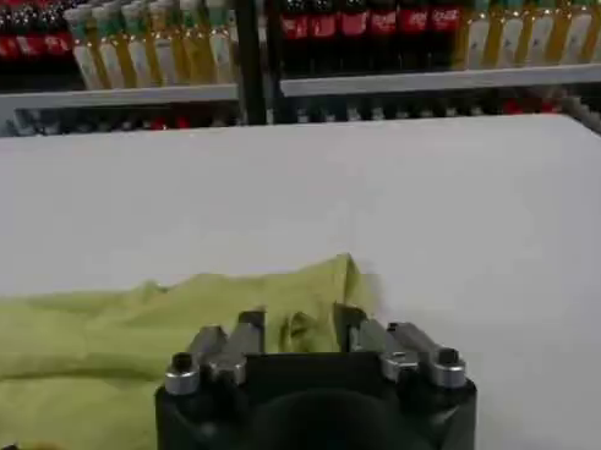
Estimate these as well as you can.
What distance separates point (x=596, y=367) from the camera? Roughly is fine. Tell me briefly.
The range from the camera to point (x=596, y=367) is 237 millimeters.
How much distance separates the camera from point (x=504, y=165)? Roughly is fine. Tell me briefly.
From the viewpoint of this photo, point (x=504, y=165) is 459 millimeters away.
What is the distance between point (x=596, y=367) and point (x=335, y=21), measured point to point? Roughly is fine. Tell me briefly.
The estimated distance from point (x=335, y=21) to point (x=596, y=367) is 934 millimeters.
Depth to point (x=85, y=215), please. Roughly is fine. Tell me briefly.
From the viewpoint of this photo, point (x=85, y=215) is 409 millimeters away.
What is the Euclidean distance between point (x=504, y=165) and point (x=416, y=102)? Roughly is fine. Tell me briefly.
The real-world distance between point (x=504, y=165) and point (x=416, y=102) is approximately 815 millimeters.
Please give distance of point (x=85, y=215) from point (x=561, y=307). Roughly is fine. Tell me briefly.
The actual distance between point (x=85, y=215) and point (x=561, y=307) is close to 426 millimeters.
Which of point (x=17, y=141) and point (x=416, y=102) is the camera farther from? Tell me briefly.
Of point (x=17, y=141) and point (x=416, y=102), the more remote from the camera is point (x=416, y=102).
